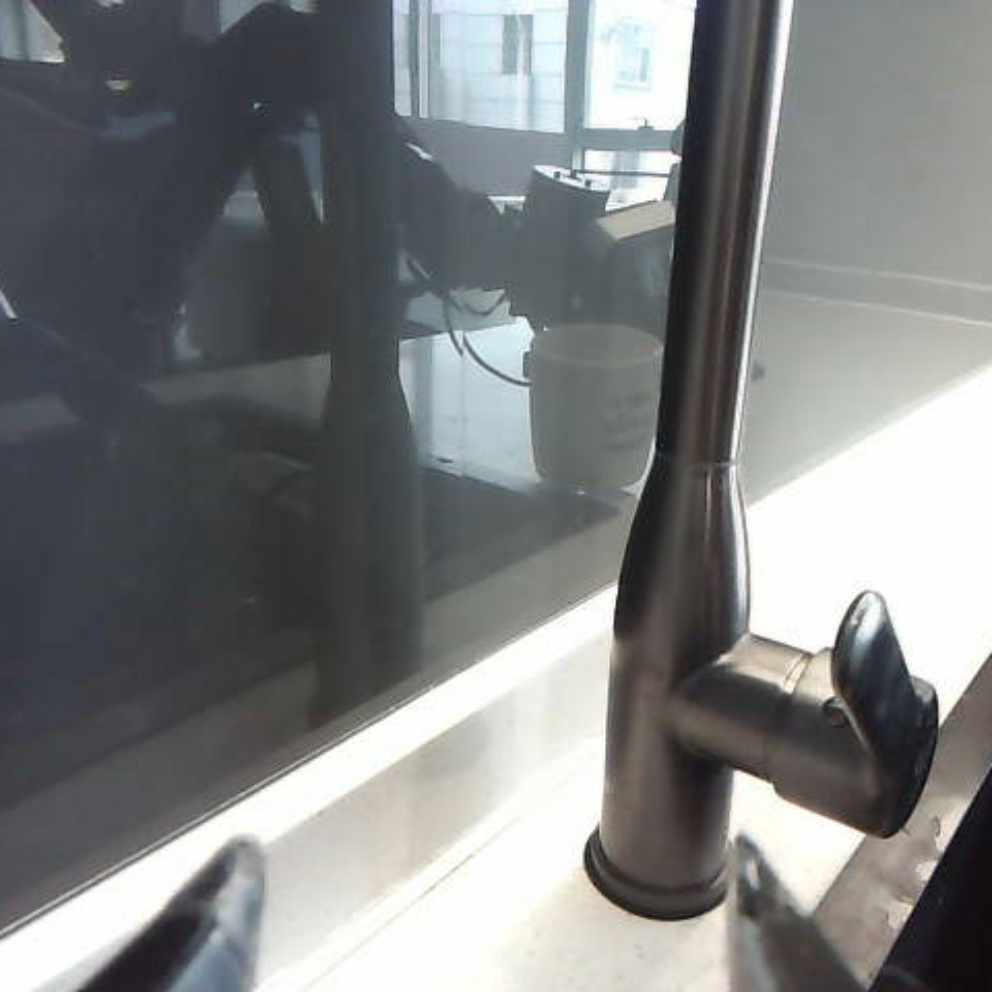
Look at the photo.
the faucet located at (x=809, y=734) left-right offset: 0.066 metres right.
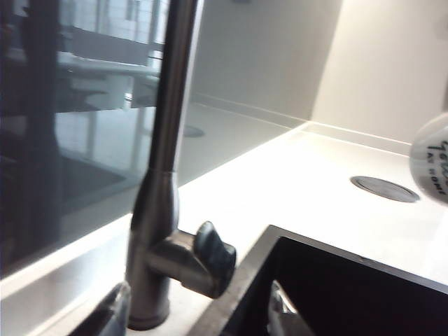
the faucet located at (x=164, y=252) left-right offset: 0.045 metres left.
